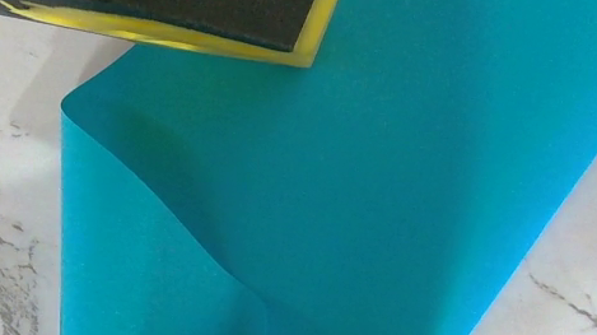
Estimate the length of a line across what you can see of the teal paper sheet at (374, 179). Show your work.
Actual size ≈ 10.7 cm
Opposite edges: (64, 179), (575, 179)
Size in pixels = 575 - 64 = 511 px
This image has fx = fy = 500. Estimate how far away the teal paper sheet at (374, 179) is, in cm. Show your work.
Distance = focal length * actual size / size in pixels = 500 * 10.7 / 511 = 10.5 cm
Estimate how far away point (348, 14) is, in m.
0.111
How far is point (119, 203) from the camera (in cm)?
10.5
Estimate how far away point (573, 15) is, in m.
0.104
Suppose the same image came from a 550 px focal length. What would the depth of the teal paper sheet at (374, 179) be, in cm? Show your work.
Distance = focal length * actual size / size in pixels = 550 * 10.7 / 511 = 11.5 cm
